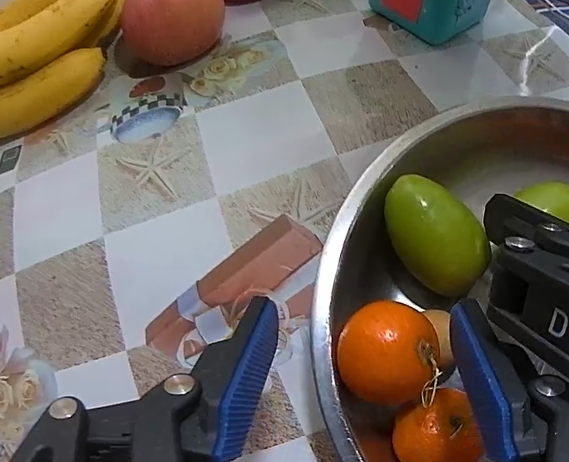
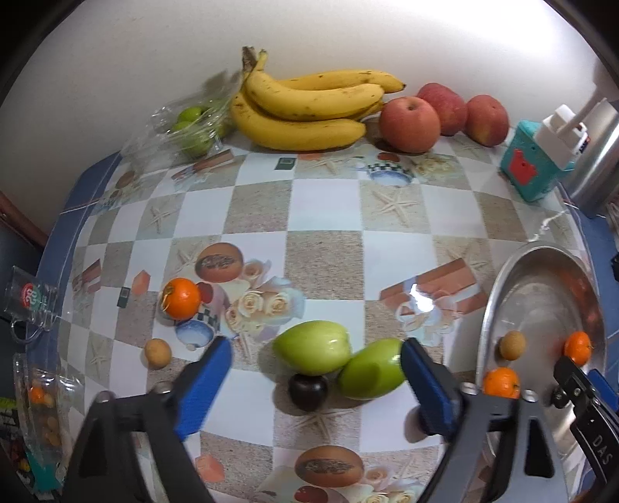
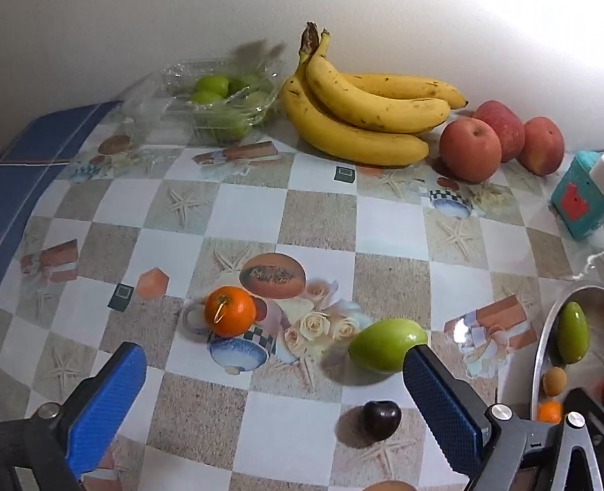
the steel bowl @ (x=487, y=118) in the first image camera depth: 18.1 centimeters
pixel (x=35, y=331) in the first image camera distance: 19.2 centimeters
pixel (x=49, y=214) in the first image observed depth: 21.9 centimeters
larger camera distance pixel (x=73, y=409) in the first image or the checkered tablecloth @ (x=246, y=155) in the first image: the checkered tablecloth @ (x=246, y=155) in the first image
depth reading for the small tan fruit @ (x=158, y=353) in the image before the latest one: 16.5 centimeters
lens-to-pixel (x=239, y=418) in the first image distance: 8.2 centimeters
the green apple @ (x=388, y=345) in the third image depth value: 18.9 centimeters
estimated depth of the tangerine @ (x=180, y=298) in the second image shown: 17.3 centimeters
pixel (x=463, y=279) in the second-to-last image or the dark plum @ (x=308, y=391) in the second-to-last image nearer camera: the dark plum @ (x=308, y=391) in the second-to-last image
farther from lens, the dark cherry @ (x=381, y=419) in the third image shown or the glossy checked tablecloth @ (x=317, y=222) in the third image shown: the glossy checked tablecloth
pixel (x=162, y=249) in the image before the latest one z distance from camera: 22.6 centimeters
